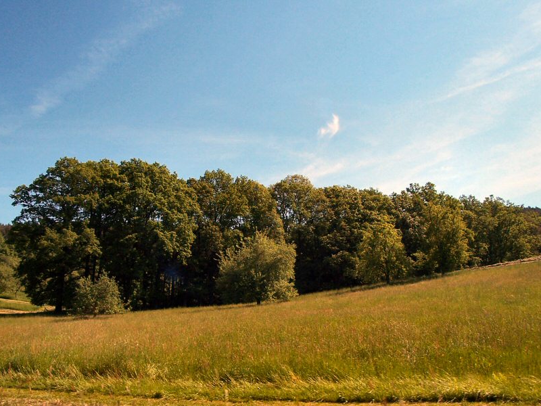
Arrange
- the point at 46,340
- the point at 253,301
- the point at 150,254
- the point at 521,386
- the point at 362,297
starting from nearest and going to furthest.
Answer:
the point at 521,386 < the point at 46,340 < the point at 362,297 < the point at 253,301 < the point at 150,254

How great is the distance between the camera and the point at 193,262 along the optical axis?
47300mm

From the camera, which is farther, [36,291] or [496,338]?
[36,291]

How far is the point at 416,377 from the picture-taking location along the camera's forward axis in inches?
258

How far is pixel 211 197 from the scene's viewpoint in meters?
50.6

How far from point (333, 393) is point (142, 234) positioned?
1448 inches

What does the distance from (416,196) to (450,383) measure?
62994 millimetres

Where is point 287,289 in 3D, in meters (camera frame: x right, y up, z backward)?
(1.65, -8.80, -32.53)

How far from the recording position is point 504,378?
19.8ft

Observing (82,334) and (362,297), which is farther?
(362,297)

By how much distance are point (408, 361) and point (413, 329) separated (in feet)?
9.82

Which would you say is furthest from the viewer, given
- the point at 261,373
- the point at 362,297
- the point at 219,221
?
the point at 219,221

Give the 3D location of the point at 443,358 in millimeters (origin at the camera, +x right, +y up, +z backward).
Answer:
(3904, -3517, -7348)

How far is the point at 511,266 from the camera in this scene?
35.6m

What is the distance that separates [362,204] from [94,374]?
181ft

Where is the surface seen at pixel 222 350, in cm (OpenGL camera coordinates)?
(-142, -431, -939)

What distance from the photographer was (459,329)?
961 centimetres

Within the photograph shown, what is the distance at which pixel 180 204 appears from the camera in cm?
4363

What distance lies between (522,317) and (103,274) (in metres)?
32.6

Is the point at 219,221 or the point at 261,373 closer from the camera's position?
the point at 261,373

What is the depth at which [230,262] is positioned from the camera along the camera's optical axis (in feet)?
105

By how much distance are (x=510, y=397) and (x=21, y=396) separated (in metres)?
9.45

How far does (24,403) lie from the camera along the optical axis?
242 inches
